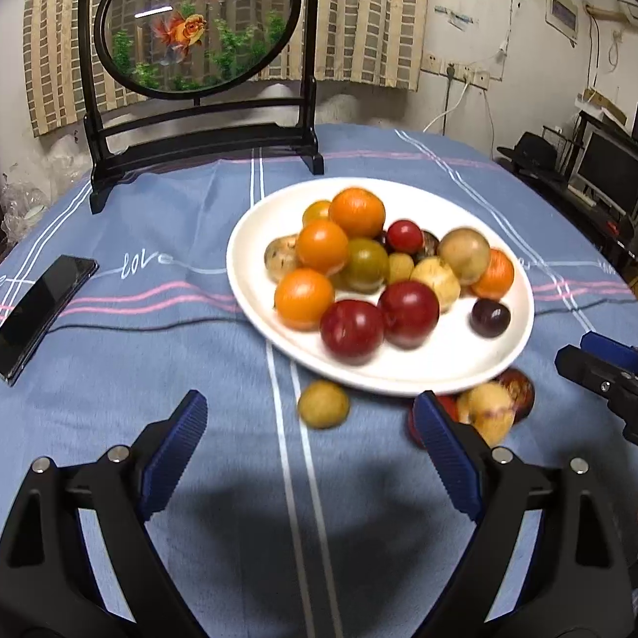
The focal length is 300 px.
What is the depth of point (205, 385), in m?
0.179
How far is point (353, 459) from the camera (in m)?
0.151
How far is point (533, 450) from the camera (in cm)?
14.3
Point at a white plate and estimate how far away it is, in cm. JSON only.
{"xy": [455, 359], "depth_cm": 19.0}
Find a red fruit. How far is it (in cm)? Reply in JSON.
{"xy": [408, 304], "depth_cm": 17.5}
